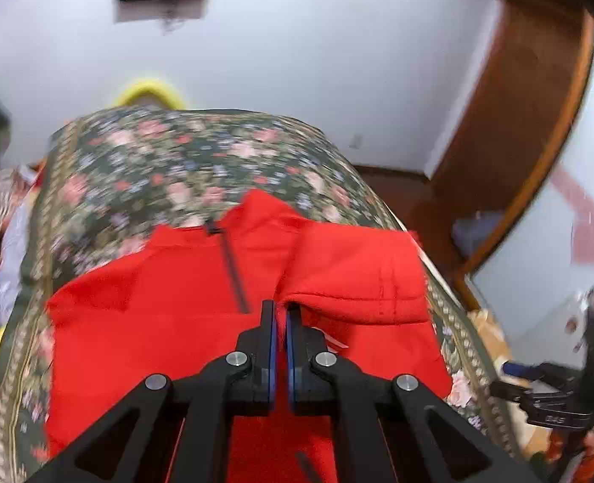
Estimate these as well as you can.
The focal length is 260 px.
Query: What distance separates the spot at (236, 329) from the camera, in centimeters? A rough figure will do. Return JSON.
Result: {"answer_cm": 25}
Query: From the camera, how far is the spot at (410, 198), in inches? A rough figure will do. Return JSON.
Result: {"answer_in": 70}
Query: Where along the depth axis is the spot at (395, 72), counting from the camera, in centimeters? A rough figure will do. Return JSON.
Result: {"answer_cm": 127}
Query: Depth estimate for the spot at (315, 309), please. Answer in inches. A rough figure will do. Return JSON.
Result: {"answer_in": 5}
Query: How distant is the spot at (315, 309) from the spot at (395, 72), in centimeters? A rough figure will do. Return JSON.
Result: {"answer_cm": 168}
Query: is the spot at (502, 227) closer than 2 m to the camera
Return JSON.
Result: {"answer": true}
